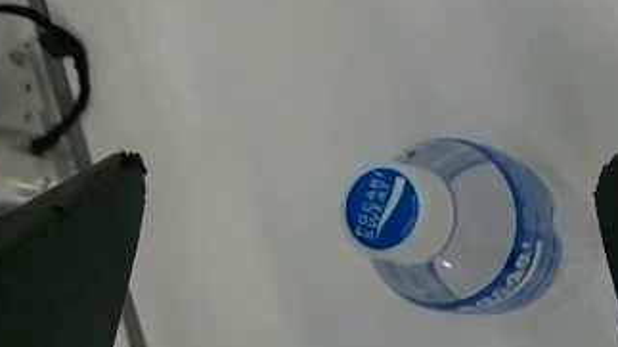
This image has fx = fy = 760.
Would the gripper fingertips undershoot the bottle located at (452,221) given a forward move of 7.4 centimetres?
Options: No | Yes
No
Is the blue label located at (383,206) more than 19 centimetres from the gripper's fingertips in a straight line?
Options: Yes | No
No
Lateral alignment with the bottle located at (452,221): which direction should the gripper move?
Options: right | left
right
